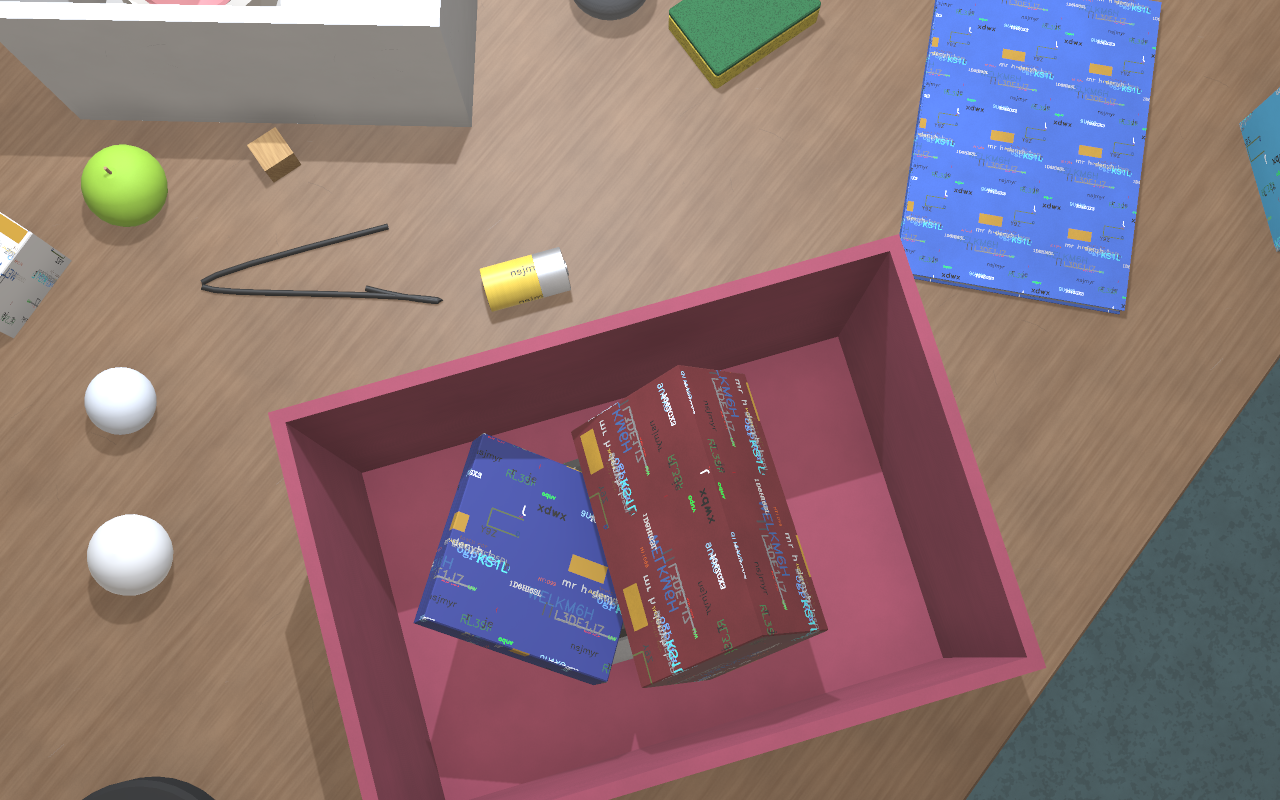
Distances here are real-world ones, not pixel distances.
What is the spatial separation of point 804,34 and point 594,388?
1.115ft

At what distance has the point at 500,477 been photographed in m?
0.861

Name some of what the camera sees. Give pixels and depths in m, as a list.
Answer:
- ball [120,400]: 0.963 m
- battery [525,279]: 0.993 m

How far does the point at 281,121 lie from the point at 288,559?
1.093ft

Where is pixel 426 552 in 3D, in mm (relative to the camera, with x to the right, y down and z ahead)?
(-154, 110, 986)

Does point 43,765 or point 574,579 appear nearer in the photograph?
point 574,579

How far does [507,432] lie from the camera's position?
1.002 m

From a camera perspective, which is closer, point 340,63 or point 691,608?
point 691,608

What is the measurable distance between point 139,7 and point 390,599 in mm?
428

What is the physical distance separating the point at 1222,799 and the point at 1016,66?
1.242 metres

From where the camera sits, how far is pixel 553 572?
0.859 metres

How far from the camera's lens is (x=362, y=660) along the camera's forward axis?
809mm

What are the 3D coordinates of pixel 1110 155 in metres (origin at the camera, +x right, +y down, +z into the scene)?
(0.354, -0.184, 1.032)

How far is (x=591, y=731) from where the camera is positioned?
96.3cm

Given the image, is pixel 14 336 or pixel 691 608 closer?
pixel 691 608

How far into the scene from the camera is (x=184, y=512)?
995 millimetres

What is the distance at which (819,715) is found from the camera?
30.81 inches

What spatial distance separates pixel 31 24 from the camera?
2.927 ft
